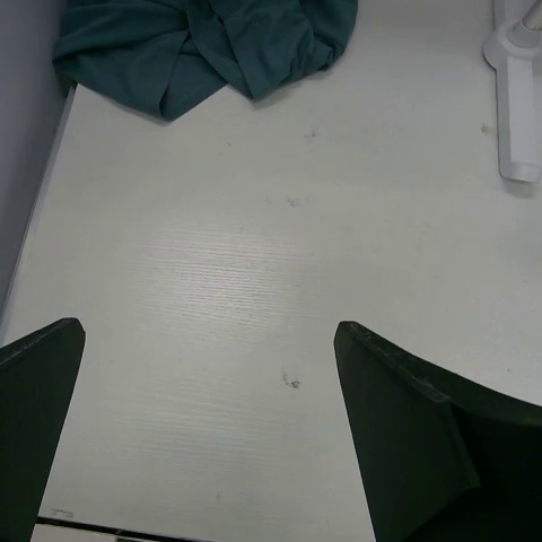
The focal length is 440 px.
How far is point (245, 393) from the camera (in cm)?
40.7
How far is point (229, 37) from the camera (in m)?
0.507
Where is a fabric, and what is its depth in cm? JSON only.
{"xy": [155, 55], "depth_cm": 52.6}
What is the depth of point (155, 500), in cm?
38.2
